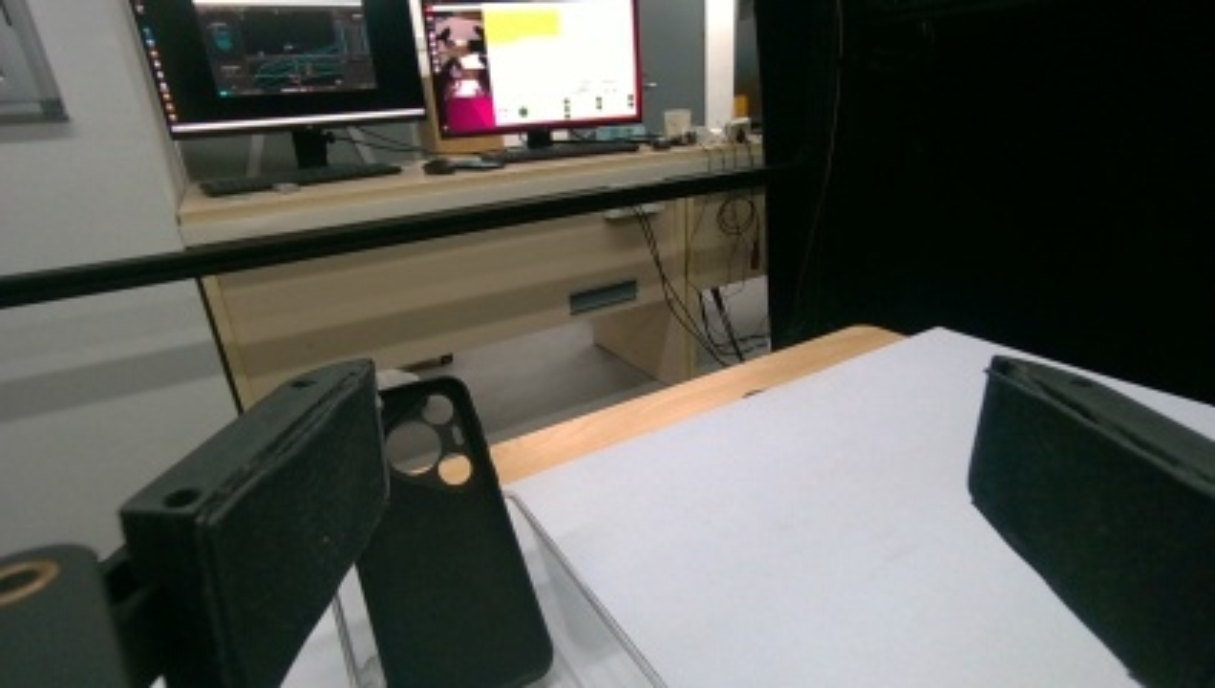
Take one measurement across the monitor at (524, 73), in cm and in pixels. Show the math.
Physical size ≈ 59.0 cm
Edges: (431, 73), (640, 73)
Size in pixels = 640 − 431 = 209 px
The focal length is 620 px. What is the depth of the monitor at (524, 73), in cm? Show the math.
Distance = focal length × physical size / size in pixels = 620 × 59.0 / 209 = 175.0 cm
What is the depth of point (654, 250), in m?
1.715
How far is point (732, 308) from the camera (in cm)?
247.6
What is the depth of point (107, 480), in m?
1.214
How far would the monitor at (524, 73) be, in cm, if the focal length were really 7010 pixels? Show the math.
Distance = focal length × physical size / size in pixels = 7010 × 59.0 / 209 = 1978.9 cm
